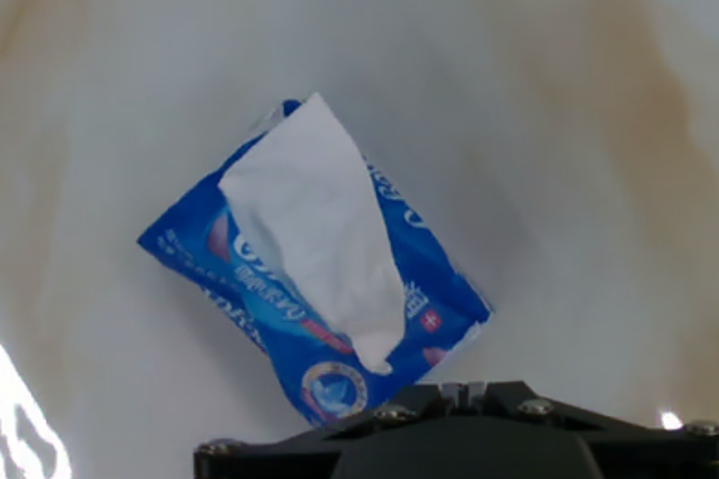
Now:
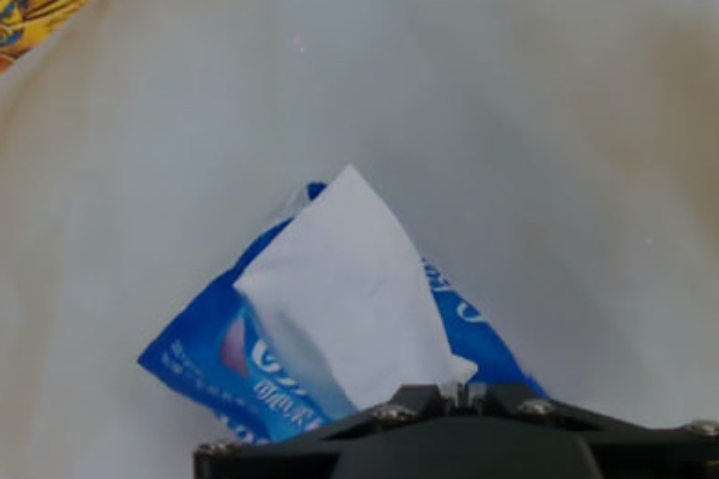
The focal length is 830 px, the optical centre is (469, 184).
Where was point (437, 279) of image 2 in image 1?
[389, 188]
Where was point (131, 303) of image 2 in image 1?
[129, 187]
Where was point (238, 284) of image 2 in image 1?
[222, 185]
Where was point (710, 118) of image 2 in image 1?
[632, 65]
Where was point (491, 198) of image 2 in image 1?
[441, 120]
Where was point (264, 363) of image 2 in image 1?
[243, 253]
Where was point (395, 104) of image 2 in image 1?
[363, 31]
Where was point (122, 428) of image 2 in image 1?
[121, 291]
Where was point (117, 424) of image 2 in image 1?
[116, 287]
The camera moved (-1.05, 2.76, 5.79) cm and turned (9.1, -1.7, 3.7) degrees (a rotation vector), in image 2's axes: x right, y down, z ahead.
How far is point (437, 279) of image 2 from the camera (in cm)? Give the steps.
Match in image 1: (389, 188)
Lens distortion: small
Without the rotation = (389, 188) rotated by (-9.1, 1.7, -3.7) degrees = (418, 325)
Shift in y = 325 − 279 = 46 px
Pixels from centre = 325 − 184 = 141 px
Depth = (focal length × move down − pixels from centre × move ahead) ÷ shift = (830 × 2.76 − 141 × 5.79) ÷ 46 = (2290.8 − 816.39) ÷ 46 = 1474.41 ÷ 46 = 32.1 cm
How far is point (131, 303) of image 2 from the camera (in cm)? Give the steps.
Match in image 1: (129, 187)
Lens distortion: small
Without the rotation = (129, 187) rotated by (-9.1, 1.7, -3.7) degrees = (158, 341)
Shift in y = 341 − 303 = 38 px
Pixels from centre = 341 − 184 = 157 px
Depth = (focal length × move down − pixels from centre × move ahead) ÷ shift = (830 × 2.76 − 157 × 5.79) ÷ 38 = (2290.8 − 909.03) ÷ 38 = 1381.77 ÷ 38 = 36.4 cm
